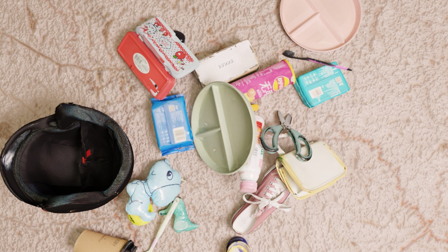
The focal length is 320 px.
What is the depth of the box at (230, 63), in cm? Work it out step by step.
Edges: (197, 78), (255, 53)
Physical size ≈ 17.0 cm
Size in pixels = √((255 - 197)² + (78 - 53)²) = 63 px
Distance = focal length · physical size / size in pixels = 320 · 17.0 / 63 = 86.3 cm
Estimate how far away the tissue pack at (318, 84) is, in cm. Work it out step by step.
Edges: (298, 94), (343, 75)
Physical size ≈ 13.2 cm
Size in pixels = √((343 - 298)² + (94 - 75)²) = 49 px
Distance = focal length · physical size / size in pixels = 320 · 13.2 / 49 = 86.2 cm
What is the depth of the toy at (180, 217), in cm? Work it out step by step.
Edges: (170, 203), (187, 231)
Physical size ≈ 8.7 cm
Size in pixels = √((187 - 170)² + (231 - 203)²) = 33 px
Distance = focal length · physical size / size in pixels = 320 · 8.7 / 33 = 84.4 cm
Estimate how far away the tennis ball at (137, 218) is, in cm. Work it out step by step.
Edges: (129, 221), (153, 209)
Physical size ≈ 6.8 cm
Size in pixels = √((153 - 129)² + (221 - 209)²) = 27 px
Distance = focal length · physical size / size in pixels = 320 · 6.8 / 27 = 80.6 cm
